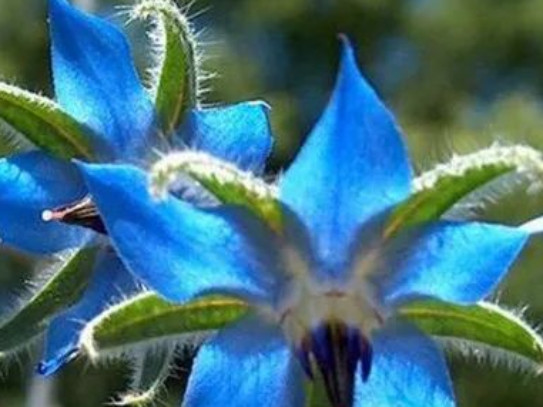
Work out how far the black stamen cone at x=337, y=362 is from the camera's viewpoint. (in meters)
0.16 meters
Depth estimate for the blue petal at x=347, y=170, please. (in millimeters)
164 millimeters
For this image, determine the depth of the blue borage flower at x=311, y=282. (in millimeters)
165 millimeters
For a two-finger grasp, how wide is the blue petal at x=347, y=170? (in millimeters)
6 millimeters
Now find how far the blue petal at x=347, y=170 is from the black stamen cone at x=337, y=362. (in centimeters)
1 centimeter
